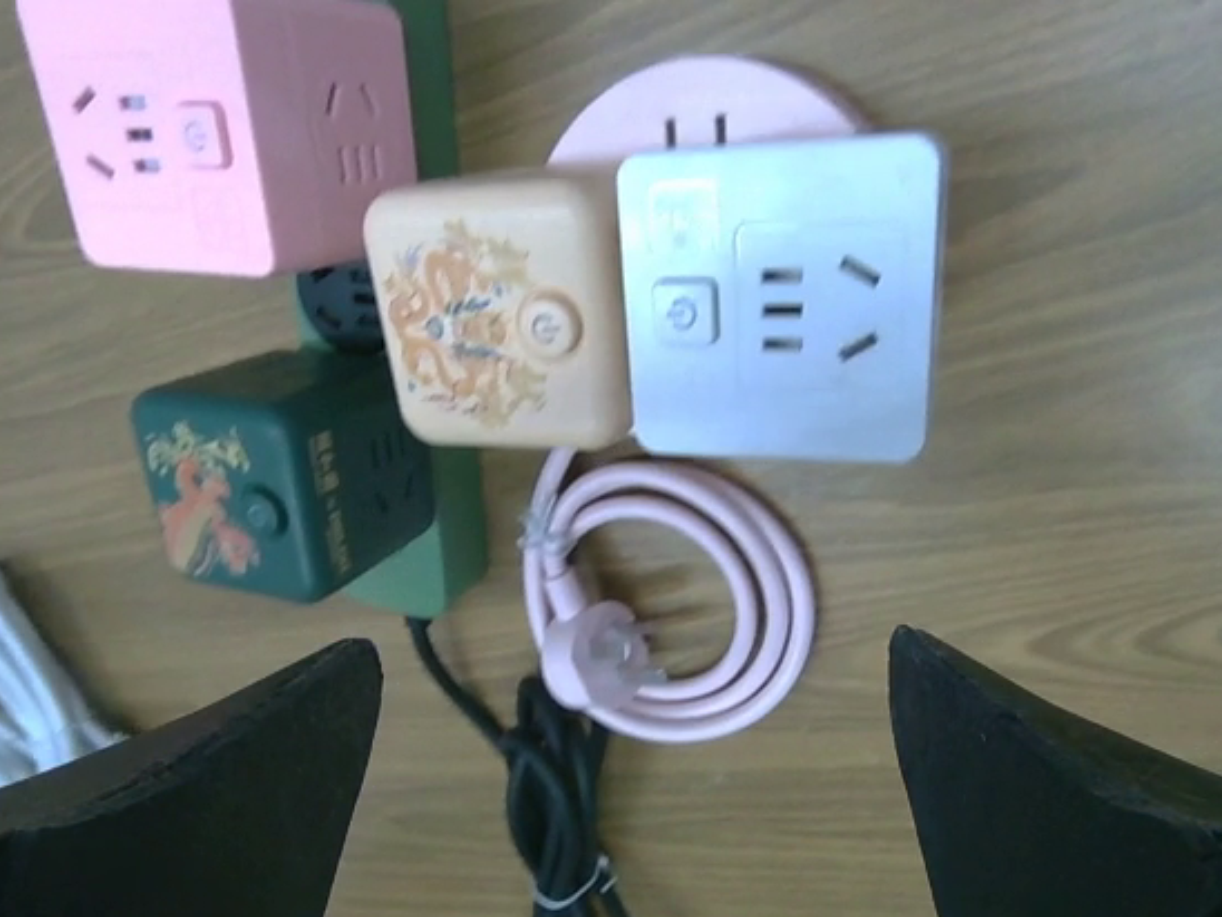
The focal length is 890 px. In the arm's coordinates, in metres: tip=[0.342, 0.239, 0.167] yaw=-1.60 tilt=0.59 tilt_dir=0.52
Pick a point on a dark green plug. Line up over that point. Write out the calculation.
Dark green plug: at (288, 474)
Where the gripper would land: (796, 447)
Offset right in the picture ~ -0.109 m
Offset up in the picture ~ 0.009 m (measured in the arm's xy plane; from this camera angle, the point appears below the landing spot)
Picture right, in the arm's axes = (cos(yaw), sin(yaw)) = (cos(-1.60), sin(-1.60)) = (-0.029, -1.000)
Picture up, in the arm's axes = (-sin(yaw), cos(yaw)) = (1.000, -0.029)
Move = offset right * picture right + offset up * picture up = -0.109 * (-0.029, -1.000) + 0.009 * (1.000, -0.029) = (0.012, 0.109) m
New position = tip + move = (0.342, 0.239) + (0.012, 0.109) = (0.354, 0.348) m
Distance to move = sqrt(0.012**2 + 0.109**2) = 0.110 m
Already lined up (within 0.02 m)? 0.110 >= 0.02, so no
